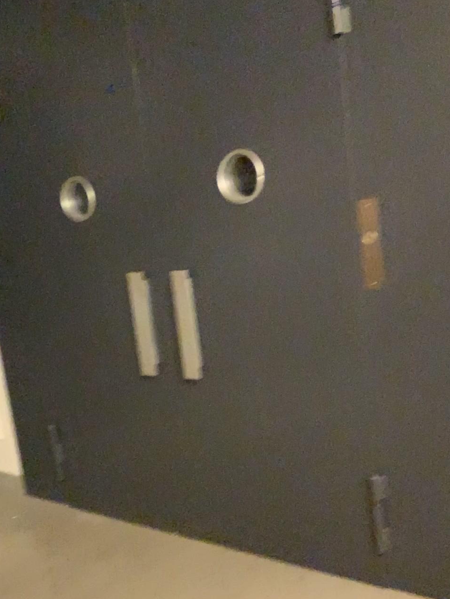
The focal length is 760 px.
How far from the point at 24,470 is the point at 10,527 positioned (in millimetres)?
512

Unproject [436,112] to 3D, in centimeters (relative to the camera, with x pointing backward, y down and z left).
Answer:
(-236, -56, -64)

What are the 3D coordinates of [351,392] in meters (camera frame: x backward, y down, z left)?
(-2.74, 0.34, -0.46)

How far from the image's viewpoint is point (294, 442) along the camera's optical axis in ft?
9.66

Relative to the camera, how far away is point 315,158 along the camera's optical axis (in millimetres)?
2641

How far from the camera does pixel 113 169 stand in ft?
10.6

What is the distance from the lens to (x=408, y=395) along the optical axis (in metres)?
2.61

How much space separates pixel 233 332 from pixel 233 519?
2.79 ft

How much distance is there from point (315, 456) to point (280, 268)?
0.73 m

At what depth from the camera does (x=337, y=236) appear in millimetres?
2650

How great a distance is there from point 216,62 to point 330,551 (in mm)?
1902

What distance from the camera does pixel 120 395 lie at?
3.51 meters

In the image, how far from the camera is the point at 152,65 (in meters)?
2.99

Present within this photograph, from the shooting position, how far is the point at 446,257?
243 cm

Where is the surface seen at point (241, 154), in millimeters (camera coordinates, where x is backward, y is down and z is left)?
(-2821, -529, -59)

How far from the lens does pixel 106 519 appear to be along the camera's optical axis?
11.9ft

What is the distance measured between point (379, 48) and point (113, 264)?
4.88 feet

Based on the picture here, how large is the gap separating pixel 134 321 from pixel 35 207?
787 millimetres
